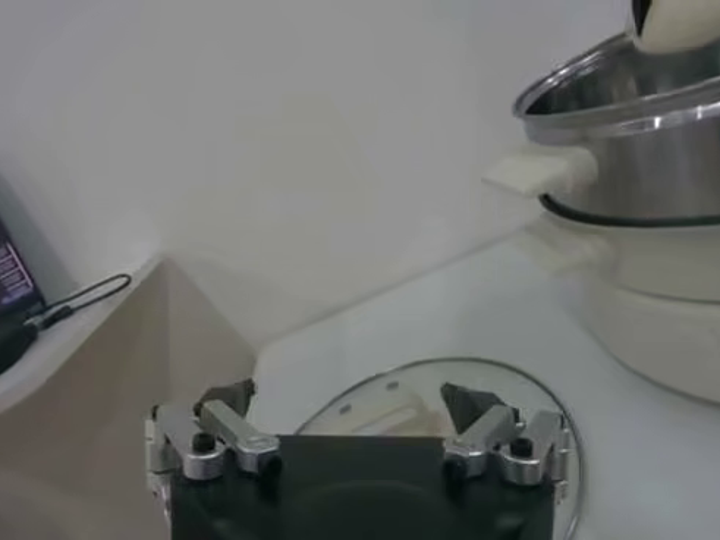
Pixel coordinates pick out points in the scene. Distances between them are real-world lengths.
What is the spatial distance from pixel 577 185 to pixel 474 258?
37.4 cm

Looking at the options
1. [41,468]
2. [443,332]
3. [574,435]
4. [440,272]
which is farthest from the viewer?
[41,468]

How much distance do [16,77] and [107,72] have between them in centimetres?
12.1

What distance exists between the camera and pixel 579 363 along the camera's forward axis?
42.9 centimetres

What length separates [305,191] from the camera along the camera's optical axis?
2.174ft

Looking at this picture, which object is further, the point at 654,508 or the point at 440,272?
the point at 440,272

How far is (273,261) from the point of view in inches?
27.56

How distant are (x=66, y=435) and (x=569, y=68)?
0.901 meters

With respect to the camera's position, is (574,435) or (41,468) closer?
(574,435)

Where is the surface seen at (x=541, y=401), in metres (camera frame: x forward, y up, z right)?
(0.406, -0.108, 0.149)

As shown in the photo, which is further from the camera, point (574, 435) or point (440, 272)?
point (440, 272)

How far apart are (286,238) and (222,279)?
0.119 metres

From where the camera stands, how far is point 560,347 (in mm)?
455

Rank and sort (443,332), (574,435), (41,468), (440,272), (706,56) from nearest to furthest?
1. (574,435)
2. (706,56)
3. (443,332)
4. (440,272)
5. (41,468)

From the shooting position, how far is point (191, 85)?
606 millimetres

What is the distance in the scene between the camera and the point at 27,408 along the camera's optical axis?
769mm

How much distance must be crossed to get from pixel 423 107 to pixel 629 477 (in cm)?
46.7

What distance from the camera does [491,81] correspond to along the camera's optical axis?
61.4cm

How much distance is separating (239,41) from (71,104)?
0.241 meters

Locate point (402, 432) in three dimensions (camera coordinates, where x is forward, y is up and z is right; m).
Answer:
(0.368, -0.123, 0.032)

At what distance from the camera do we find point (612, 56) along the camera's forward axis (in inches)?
16.67

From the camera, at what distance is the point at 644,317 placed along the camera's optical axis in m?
0.339

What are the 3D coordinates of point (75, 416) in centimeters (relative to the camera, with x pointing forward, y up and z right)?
(78.1, -24.6, -48.1)
